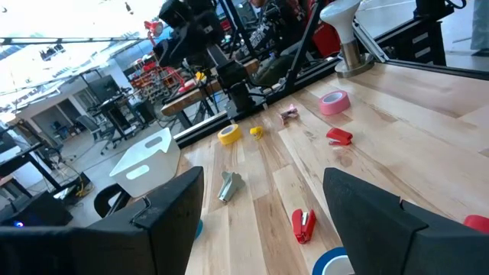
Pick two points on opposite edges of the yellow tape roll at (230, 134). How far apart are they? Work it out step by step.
True size: about 5.9 cm
Opposite edges: (219, 139), (240, 129)
Size in the image = sqrt((240 - 219)^2 + (139 - 129)^2) = 23 px
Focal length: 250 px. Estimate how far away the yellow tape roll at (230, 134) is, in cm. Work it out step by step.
Depth = focal length * true size / size in the image = 250 * 5.9 / 23 = 64.1 cm
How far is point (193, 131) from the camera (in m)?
0.82
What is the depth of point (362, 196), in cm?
7.9
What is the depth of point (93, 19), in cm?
422.2
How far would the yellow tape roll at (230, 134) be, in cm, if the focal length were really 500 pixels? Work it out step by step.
Depth = focal length * true size / size in the image = 500 * 5.9 / 23 = 128.3 cm
